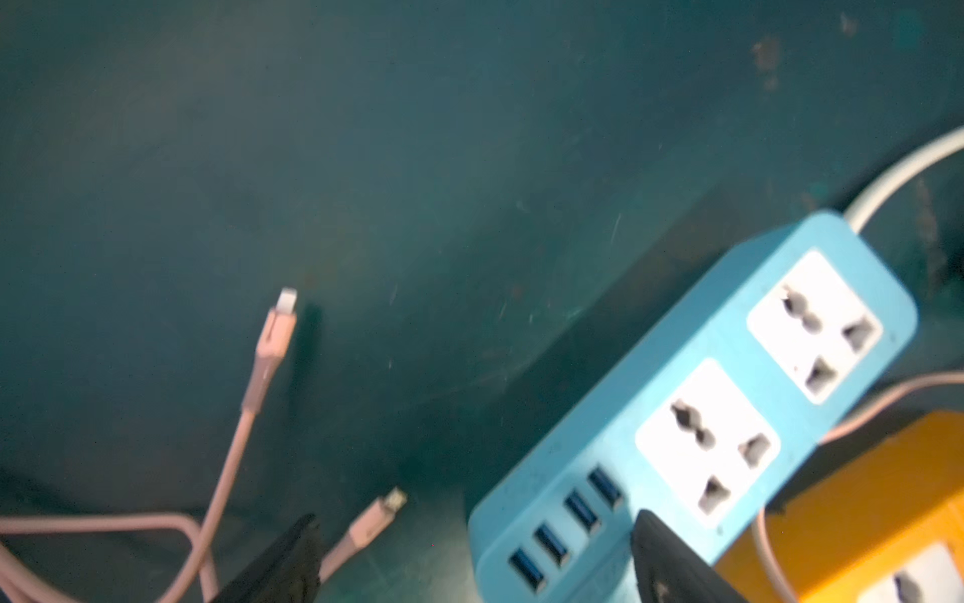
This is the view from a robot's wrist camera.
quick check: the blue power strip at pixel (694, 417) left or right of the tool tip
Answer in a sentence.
Horizontally, the blue power strip at pixel (694, 417) is offset from the gripper to the right.
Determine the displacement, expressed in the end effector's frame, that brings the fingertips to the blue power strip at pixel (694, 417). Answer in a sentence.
The fingertips will meet the blue power strip at pixel (694, 417) after a gripper-frame move of 6.5 centimetres to the right, 2.1 centimetres up and 1.5 centimetres forward.
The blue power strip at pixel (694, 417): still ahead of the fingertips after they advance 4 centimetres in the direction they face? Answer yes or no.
No.
